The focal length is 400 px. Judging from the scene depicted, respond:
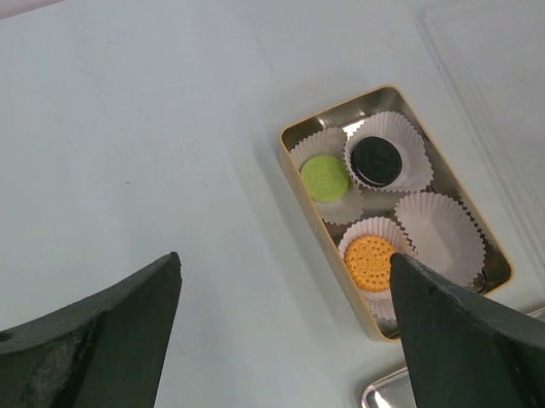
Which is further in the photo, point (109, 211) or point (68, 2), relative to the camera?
point (68, 2)

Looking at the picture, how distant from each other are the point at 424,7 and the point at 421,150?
0.192 m

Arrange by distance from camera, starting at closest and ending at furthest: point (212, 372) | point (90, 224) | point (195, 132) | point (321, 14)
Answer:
point (212, 372) < point (90, 224) < point (195, 132) < point (321, 14)

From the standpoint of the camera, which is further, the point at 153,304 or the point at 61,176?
the point at 61,176

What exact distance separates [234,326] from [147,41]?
0.306m

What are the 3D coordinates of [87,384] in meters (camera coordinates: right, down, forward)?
(-0.038, 0.037, 0.082)

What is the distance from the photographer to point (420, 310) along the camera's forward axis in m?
0.113

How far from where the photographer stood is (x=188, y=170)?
1.252 feet

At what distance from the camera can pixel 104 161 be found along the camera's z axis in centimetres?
38.9

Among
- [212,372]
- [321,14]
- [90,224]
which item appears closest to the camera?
[212,372]

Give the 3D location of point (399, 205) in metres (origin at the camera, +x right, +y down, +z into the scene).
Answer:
(0.108, 0.001, 0.338)

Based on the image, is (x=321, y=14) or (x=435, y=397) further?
(x=321, y=14)

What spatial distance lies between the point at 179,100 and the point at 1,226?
199 millimetres

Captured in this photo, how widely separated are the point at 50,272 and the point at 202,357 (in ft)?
0.507

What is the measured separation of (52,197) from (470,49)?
437mm

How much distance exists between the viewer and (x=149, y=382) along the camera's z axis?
116 mm

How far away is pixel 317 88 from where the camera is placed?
40.4 centimetres

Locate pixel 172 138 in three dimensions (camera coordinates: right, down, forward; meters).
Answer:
(-0.095, -0.063, 0.393)

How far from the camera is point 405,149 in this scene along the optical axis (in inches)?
14.00

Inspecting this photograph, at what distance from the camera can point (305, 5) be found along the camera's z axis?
1.440ft

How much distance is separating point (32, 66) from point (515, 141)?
489 millimetres

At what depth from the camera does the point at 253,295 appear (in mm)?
340

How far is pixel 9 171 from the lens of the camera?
389 mm
